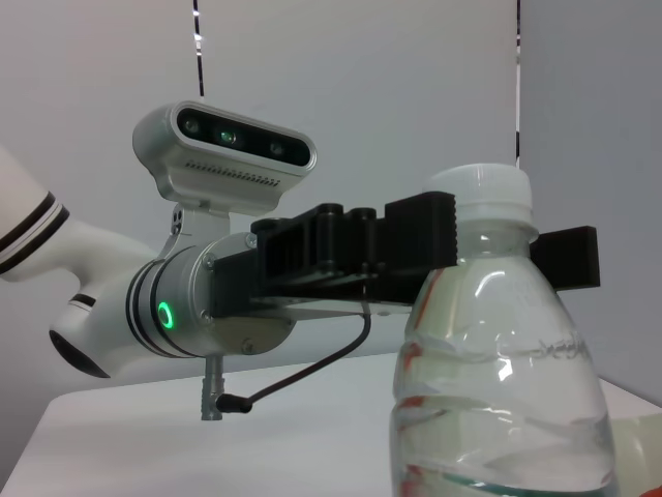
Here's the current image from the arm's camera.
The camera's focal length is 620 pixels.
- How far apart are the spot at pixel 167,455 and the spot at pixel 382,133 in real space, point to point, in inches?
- 17.7 in
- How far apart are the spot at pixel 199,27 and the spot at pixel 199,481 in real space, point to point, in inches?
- 19.5 in
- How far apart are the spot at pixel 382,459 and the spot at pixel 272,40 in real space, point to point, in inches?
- 19.2 in
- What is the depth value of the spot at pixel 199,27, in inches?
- 28.7 in
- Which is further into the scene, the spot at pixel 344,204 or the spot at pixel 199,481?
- the spot at pixel 344,204
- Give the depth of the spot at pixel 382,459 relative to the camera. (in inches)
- 21.4 in
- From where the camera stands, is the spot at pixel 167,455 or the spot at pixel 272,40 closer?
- the spot at pixel 167,455
